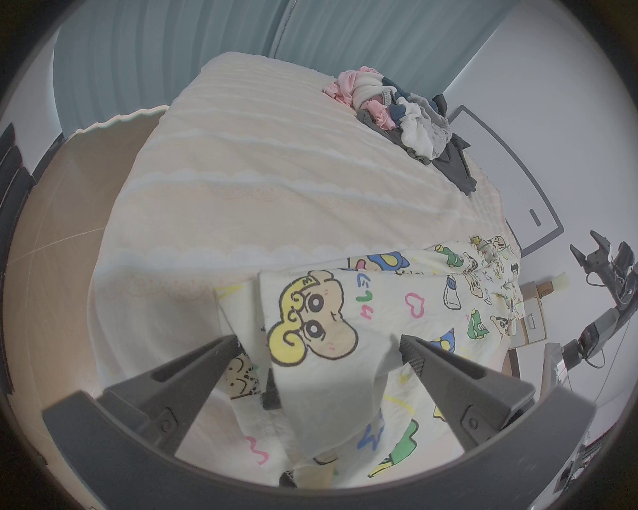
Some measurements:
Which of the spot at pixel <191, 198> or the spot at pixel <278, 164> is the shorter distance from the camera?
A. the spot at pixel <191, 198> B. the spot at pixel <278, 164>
A. the spot at pixel <191, 198>

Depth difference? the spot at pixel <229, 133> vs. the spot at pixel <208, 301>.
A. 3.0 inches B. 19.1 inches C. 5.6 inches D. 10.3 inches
A. 3.0 inches

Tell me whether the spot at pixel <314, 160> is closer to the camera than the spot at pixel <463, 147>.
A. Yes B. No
A. Yes

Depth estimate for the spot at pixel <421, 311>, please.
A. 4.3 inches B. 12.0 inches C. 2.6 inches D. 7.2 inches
A. 4.3 inches

